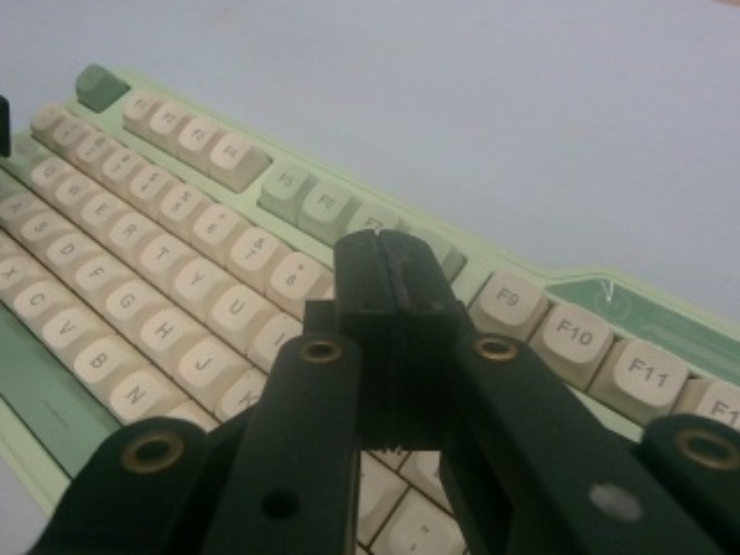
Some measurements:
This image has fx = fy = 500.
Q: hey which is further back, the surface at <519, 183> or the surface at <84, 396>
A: surface at <519, 183>
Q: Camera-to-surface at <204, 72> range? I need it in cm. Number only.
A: 28.5
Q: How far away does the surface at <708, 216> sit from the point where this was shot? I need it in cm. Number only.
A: 20.0
